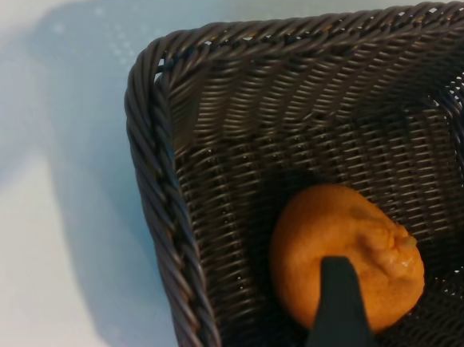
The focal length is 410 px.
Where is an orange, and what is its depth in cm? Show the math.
Pixel: (329, 221)
Edge pixels: (269, 252), (422, 263)
Span in the image = √((422 - 269)² + (263 - 252)²) = 153 px
Actual span ≈ 4.4 cm
Distance = focal length × actual span / span in the image = 410 × 4.4 / 153 = 11.8 cm
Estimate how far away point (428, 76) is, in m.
0.145
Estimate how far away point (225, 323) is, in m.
0.130
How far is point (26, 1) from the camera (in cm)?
12.1
